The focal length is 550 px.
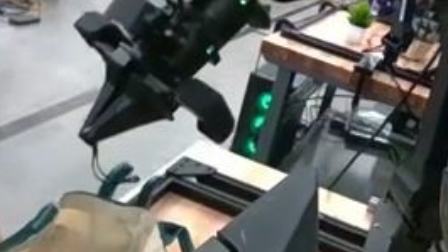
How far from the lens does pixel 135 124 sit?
0.539 metres

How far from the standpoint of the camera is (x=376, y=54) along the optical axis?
1.854m

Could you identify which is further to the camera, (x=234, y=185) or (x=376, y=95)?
(x=376, y=95)

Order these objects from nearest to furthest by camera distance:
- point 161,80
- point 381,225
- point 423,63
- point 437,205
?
point 161,80, point 437,205, point 381,225, point 423,63

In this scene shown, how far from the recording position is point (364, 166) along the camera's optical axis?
274.0 centimetres

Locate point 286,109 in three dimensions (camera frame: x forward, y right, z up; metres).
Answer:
(2.300, 0.267, 0.072)

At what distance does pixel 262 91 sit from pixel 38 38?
7.121 feet

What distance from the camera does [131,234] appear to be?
548 millimetres

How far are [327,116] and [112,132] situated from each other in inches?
99.65

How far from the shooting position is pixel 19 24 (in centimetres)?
412.4

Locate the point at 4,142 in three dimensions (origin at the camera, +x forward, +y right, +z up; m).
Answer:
(2.634, -0.943, -0.070)

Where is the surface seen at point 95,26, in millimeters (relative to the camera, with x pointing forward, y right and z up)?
(562, -121, 98)

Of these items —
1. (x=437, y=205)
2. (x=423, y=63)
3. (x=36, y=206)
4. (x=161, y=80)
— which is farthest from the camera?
(x=36, y=206)

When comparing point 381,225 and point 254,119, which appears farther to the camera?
point 254,119

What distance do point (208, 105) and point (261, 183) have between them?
44.9 centimetres

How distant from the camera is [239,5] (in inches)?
21.49

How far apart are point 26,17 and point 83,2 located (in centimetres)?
80.0

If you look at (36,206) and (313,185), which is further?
(36,206)

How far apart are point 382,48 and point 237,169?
1159 mm

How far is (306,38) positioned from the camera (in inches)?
74.97

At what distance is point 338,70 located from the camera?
5.793ft

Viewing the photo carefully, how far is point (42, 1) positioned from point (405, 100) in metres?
3.789

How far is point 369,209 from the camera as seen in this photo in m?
0.915
